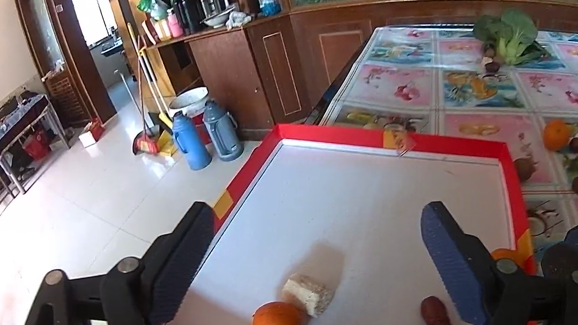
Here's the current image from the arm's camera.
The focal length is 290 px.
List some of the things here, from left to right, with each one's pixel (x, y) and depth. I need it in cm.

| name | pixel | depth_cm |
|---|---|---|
| broom | [144, 142] | 187.1 |
| blue thermos | [186, 137] | 149.8 |
| white bucket | [191, 103] | 168.9 |
| gray thermos | [220, 125] | 151.8 |
| white crumbly block | [300, 290] | 16.3 |
| orange fruit | [556, 133] | 23.6 |

